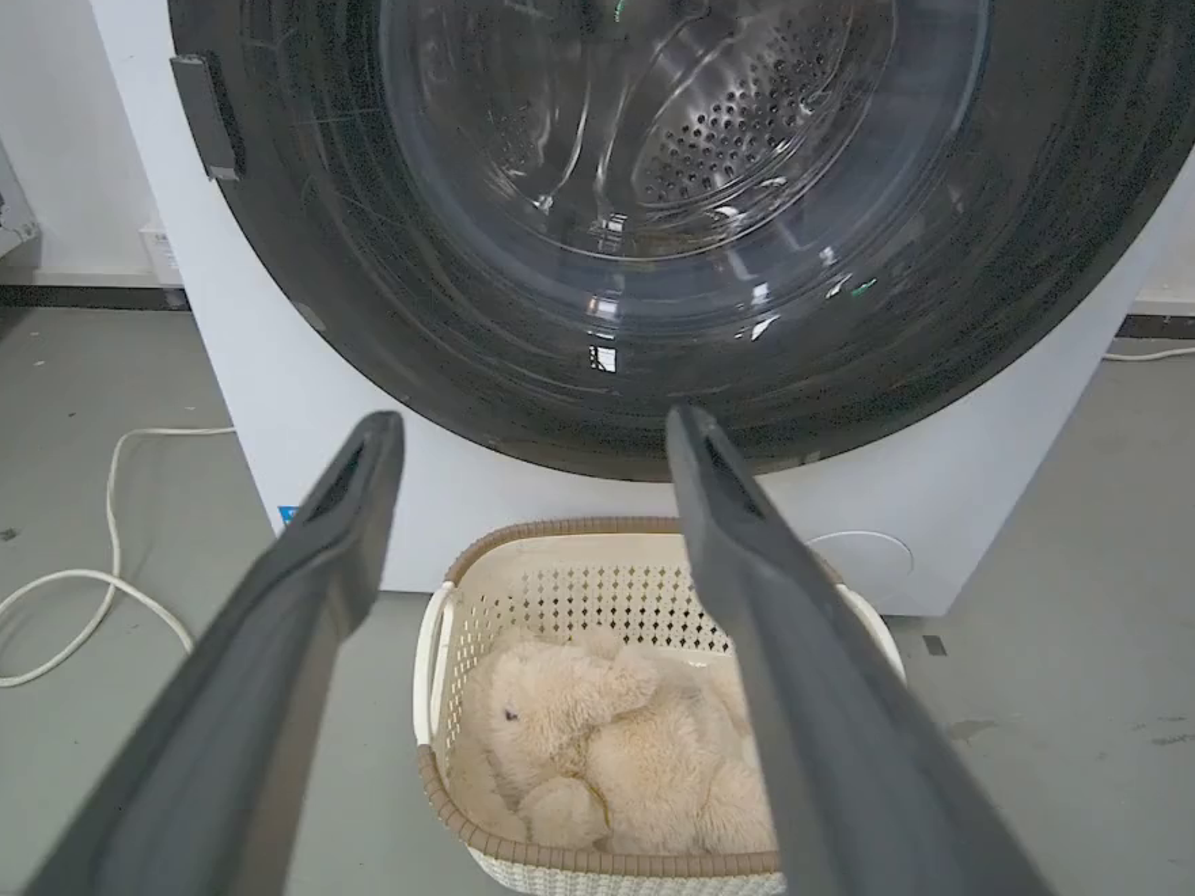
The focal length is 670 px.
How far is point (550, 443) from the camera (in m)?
0.44
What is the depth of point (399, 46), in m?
0.36
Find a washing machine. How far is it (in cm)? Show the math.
Pixel: (755, 167)
Endpoints: (179, 266), (1145, 266)
Size in pixels = 1145 - 179 = 966 px
Real size ≈ 58.9 cm
Depth = focal length × real size / size in pixels = 670 × 58.9 / 966 = 40.9 cm
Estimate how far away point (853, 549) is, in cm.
54.7
